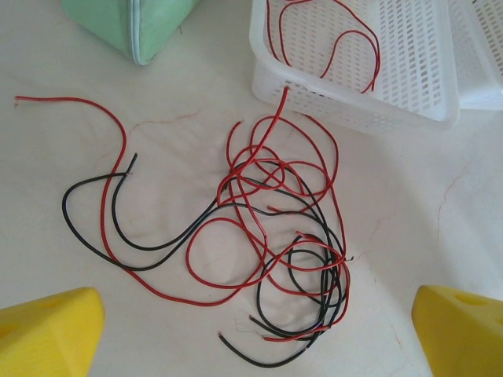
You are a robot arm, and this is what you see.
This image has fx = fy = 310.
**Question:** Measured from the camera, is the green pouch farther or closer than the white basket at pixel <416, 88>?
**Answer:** closer

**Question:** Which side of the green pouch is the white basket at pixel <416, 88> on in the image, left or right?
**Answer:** right

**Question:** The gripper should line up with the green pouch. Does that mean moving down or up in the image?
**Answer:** up

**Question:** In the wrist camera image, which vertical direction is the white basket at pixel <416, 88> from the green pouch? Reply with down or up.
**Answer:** down

